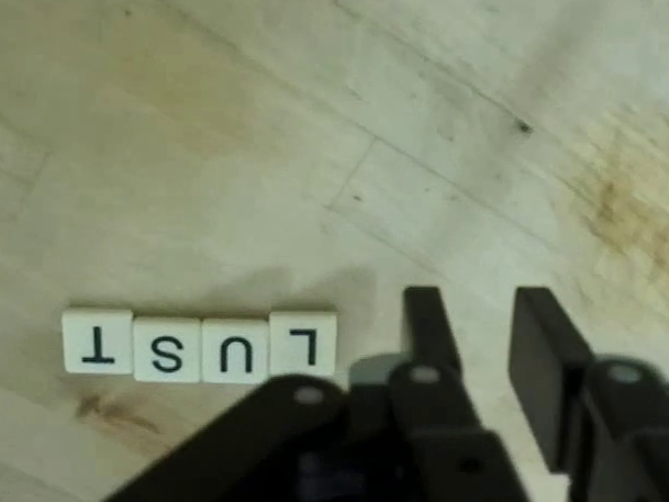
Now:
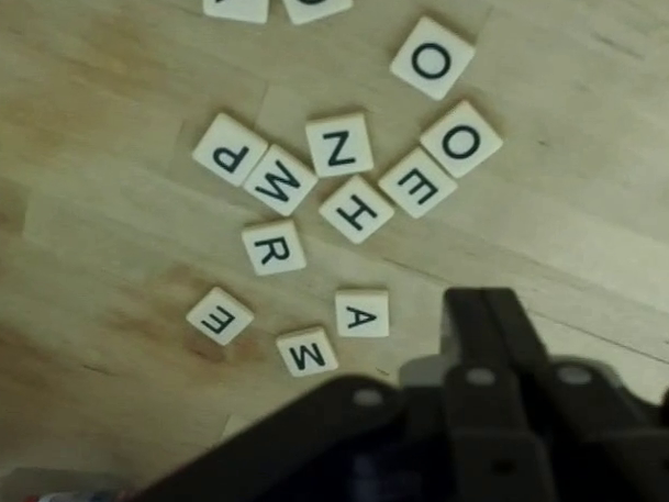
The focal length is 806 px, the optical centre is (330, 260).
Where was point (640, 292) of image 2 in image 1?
[25, 461]
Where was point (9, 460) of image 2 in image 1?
out of view
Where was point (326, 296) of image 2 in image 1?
out of view
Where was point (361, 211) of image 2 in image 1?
out of view
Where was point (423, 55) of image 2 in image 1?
out of view
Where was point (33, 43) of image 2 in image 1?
out of view
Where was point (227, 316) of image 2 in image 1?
out of view
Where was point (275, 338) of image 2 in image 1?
out of view
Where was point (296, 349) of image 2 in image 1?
out of view
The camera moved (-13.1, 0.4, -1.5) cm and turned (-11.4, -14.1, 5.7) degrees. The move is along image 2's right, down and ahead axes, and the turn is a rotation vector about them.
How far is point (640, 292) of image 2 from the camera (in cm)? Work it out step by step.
Match in image 1: (25, 461)
Lens distortion: small
With the camera's turn undone = (25, 461) rotated by (11.4, 14.1, -5.7) degrees = (254, 307)
Shift in x = 254 - 640 = -386 px
Pixels from centre = 254 - 330 = -76 px
Depth = (focal length * move right - pixels from centre * move ahead) / shift = (806 * (-13.1) - (-76) * (-1.5)) / (-386) = (-10558.6 - 114) / (-386) = -10672.6 / (-386) = 27.6 cm
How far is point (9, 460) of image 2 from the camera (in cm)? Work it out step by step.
Match in image 1: out of view, so can't triangulate
Depth by eye ~ 35.7 cm
